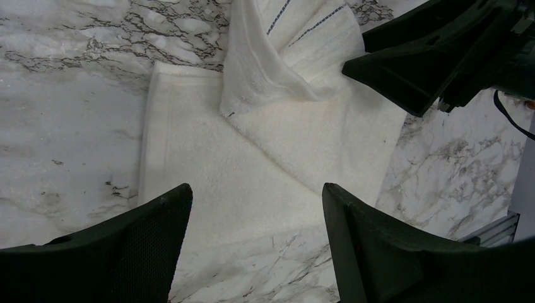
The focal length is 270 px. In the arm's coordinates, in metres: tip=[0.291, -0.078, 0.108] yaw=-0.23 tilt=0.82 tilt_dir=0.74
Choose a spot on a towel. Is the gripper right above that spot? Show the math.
Towel: at (272, 129)
Going straight down, the gripper lands at: (199, 154)
Offset right in the picture ≈ 0.067 m
Offset up in the picture ≈ 0.018 m
Picture right, in the arm's axes = (cos(yaw), sin(yaw)) = (cos(-0.23), sin(-0.23)) = (0.974, -0.228)
Picture up, in the arm's axes = (-sin(yaw), cos(yaw)) = (0.228, 0.974)
Move = offset right · picture right + offset up · picture up = 0.067 · (0.974, -0.228) + 0.018 · (0.228, 0.974) = (0.069, 0.002) m
Goal = tip + move = (0.291, -0.078) + (0.069, 0.002) = (0.360, -0.076) m
Distance to move = √(0.069² + 0.002²) = 0.069 m
Lined up (within 0.02 m)? 0.069 ≥ 0.02, so no
